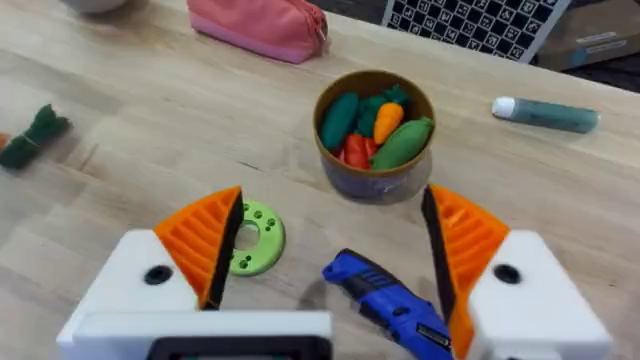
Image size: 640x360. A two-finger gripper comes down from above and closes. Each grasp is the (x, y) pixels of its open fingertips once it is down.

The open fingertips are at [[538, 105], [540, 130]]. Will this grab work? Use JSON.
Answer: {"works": true}

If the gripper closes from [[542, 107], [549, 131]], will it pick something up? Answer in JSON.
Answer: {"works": true}

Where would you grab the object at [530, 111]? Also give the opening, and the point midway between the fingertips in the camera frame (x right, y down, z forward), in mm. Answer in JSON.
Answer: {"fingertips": [[542, 99], [546, 138]], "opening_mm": 69, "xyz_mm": [313, -80, 520]}

